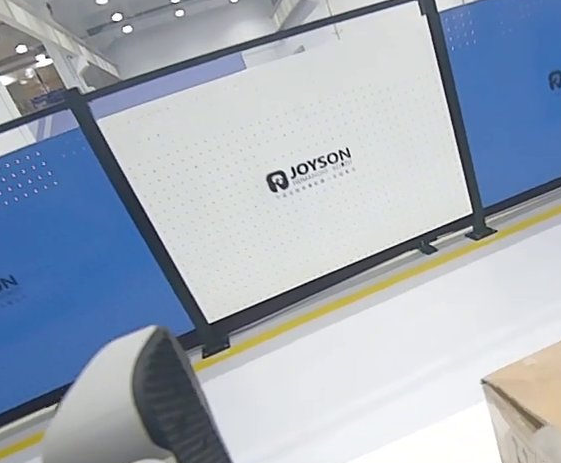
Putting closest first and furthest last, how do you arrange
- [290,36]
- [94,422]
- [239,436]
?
[94,422] → [239,436] → [290,36]

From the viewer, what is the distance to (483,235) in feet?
8.06

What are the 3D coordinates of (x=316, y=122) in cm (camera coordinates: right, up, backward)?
(16.7, 48.5, -231.8)

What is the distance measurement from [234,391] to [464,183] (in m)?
1.52

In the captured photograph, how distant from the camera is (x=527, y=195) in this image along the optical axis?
8.141ft

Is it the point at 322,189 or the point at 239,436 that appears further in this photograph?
the point at 322,189

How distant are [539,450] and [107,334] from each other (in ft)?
8.03

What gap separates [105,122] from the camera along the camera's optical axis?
2271 millimetres

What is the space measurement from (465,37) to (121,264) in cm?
188.1

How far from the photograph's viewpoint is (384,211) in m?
2.42

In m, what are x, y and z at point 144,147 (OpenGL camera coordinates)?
(-0.547, 0.334, -2.290)

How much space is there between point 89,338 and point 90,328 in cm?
4.9

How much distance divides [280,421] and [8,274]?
1414 mm

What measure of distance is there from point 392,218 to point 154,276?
1.16 metres

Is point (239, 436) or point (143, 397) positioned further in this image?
point (239, 436)

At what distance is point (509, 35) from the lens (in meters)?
2.33

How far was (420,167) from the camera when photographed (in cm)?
239.5

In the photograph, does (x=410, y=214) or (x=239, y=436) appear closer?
(x=239, y=436)

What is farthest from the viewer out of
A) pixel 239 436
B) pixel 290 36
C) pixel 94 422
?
pixel 290 36

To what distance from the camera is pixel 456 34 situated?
230.7 cm

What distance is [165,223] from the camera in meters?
2.35

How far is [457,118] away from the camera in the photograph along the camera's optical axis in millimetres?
2374

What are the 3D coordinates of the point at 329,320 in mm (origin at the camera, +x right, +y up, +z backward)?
(212, -395, -2200)
